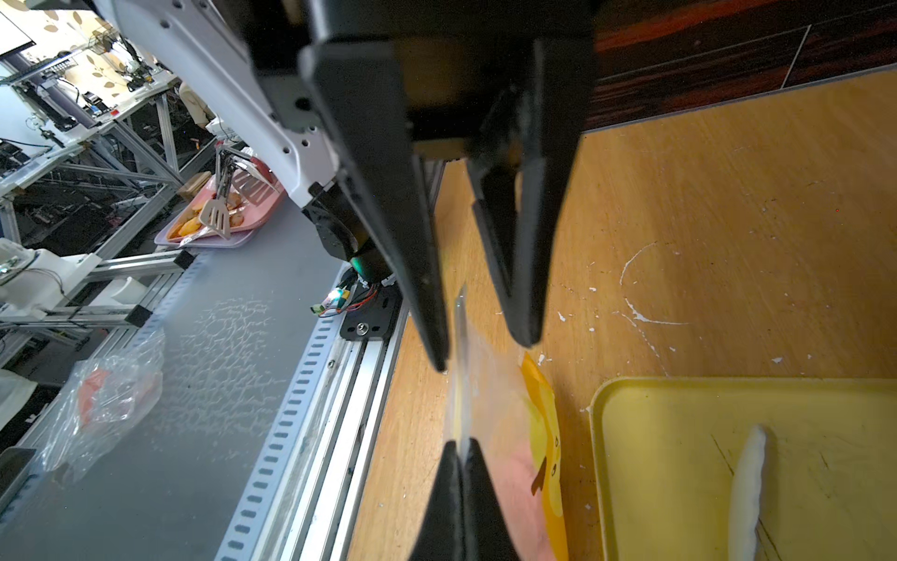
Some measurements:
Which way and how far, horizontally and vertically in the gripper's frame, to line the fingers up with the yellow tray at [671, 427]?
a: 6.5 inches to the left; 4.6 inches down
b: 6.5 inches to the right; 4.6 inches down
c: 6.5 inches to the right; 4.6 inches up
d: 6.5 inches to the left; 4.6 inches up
b
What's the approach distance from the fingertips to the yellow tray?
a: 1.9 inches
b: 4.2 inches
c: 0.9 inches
b
